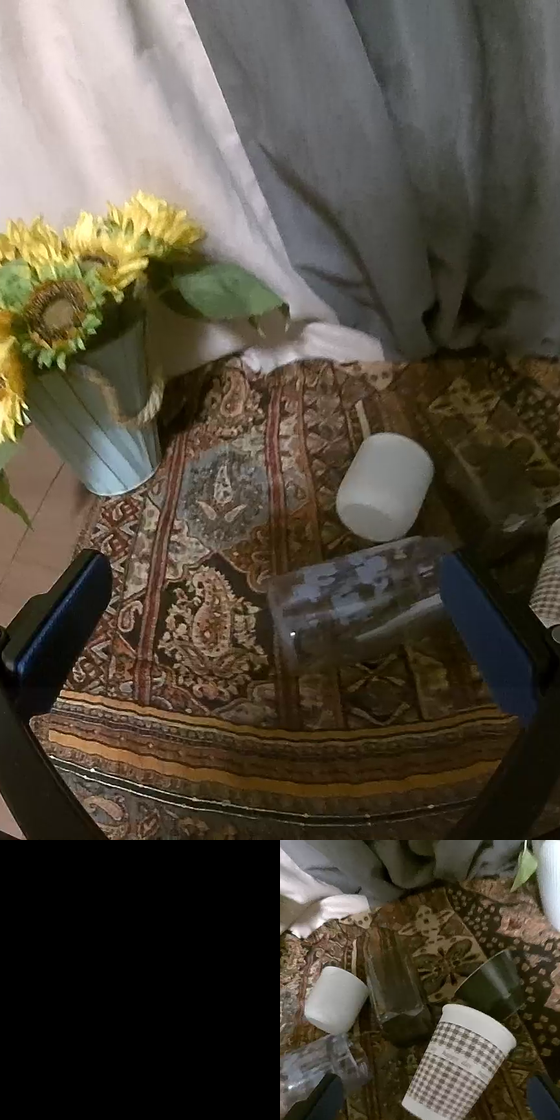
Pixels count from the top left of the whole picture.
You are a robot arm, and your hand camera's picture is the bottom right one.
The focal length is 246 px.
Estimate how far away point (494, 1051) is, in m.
0.19
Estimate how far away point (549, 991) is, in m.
0.26
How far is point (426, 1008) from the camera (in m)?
0.23
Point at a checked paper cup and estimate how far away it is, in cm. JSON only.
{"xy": [458, 1064], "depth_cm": 18.2}
